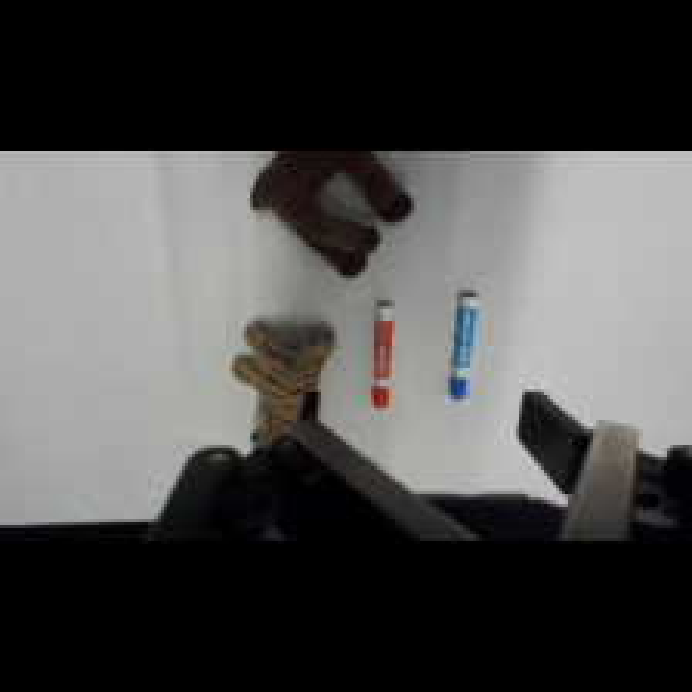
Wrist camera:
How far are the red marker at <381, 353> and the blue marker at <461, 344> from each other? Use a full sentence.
Measured in 3D, the distance from the red marker at <381, 353> to the blue marker at <461, 344> is 90 millimeters.
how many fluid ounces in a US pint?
There are 16 US fluid ounces in a US pint.
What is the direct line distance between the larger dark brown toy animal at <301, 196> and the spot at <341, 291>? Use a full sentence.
A string stretched from the larger dark brown toy animal at <301, 196> to the spot at <341, 291> would measure 103 millimeters.
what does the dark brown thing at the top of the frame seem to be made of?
It seems to be made of soft plush fabric.
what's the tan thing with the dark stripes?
It looks like a stuffed toy animal, probably a tiger.
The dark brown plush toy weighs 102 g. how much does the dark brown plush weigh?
The dark brown plush toy weighs 102 g.
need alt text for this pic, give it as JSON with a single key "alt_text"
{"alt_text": "Gripper view of two plush toys and two markers, one red and one blue, on a white cloth surface"}
